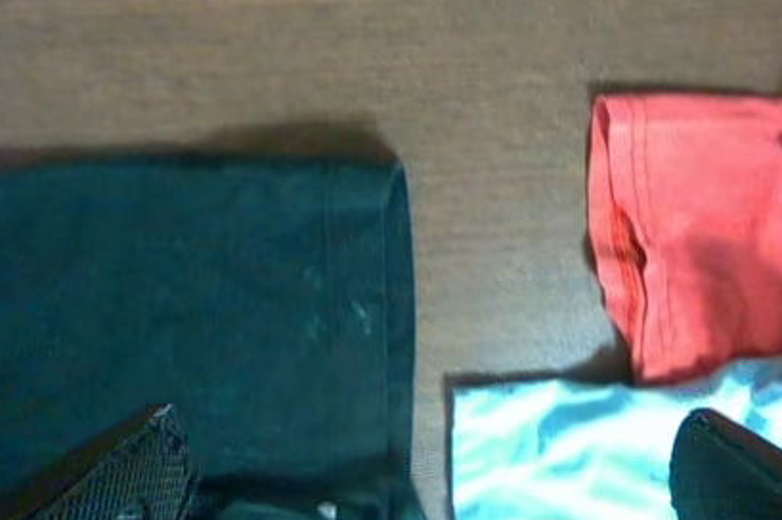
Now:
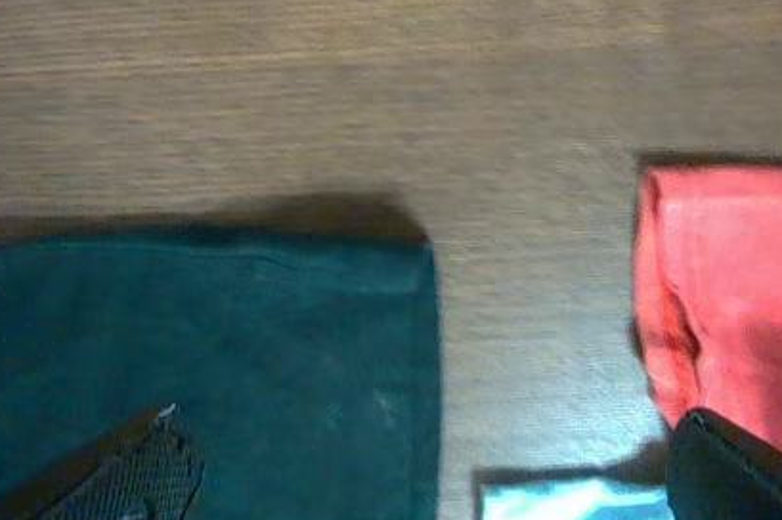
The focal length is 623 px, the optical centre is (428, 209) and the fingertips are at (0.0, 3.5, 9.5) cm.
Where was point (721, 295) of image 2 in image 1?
[665, 211]
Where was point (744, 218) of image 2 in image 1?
[685, 141]
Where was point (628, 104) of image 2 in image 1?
[579, 38]
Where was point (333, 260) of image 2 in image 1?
[312, 184]
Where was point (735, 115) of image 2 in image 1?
[676, 48]
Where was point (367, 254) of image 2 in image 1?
[343, 179]
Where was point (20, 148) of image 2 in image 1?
[21, 81]
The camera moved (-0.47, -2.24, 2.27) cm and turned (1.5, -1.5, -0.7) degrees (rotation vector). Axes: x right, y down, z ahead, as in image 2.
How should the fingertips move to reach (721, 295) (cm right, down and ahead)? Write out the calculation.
In image 1: (665, 211)
Lens distortion: small
Without the rotation = (665, 211) rotated by (-1.5, 1.5, 0.7) degrees = (684, 230)
Shift in y = 230 - 295 = -65 px
Pixels from centre = 230 - 209 = 21 px
Depth = (focal length * move down - pixels from centre * move ahead) / shift = (623 * (-2.24) - 21 * 2.27) / (-65) = (-1395.52 - 47.67) / (-65) = -1443.19 / (-65) = 22.2 cm
Right of the camera = (x - centre x) * depth / focal length = (721 - 428) * 22.2 / 623 = 10.4 cm
Down from the camera = (y - centre y) * depth / focal length = (295 - 209) * 22.2 / 623 = 3.1 cm
Offset = (right, down, depth) - fingertips = (10.4, 3.1, 22.2) - (0.0, 3.5, 9.5) = (10.4, -0.4, 12.7) cm
Is that point where the fingertips would close? no
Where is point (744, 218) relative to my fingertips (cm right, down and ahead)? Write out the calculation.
In image 1: (685, 141)
Lens distortion: small
Without the rotation = (685, 141) rotated by (-1.5, 1.5, 0.7) degrees = (704, 160)
Shift in y = 160 - 218 = -58 px
Pixels from centre = 160 - 209 = -49 px
Depth = (focal length * move down - pixels from centre * move ahead) / shift = (623 * (-2.24) - (-49) * 2.27) / (-58) = (-1395.52 - (-111.23)) / (-58) = -1284.29 / (-58) = 22.1 cm
Right of the camera = (x - centre x) * depth / focal length = (744 - 428) * 22.1 / 623 = 11.2 cm
Down from the camera = (y - centre y) * depth / focal length = (218 - 209) * 22.1 / 623 = 0.3 cm
Offset = (right, down, depth) - fingertips = (11.2, 0.3, 22.1) - (0.0, 3.5, 9.5) = (11.2, -3.2, 12.6) cm
Is that point where the fingertips would close? no
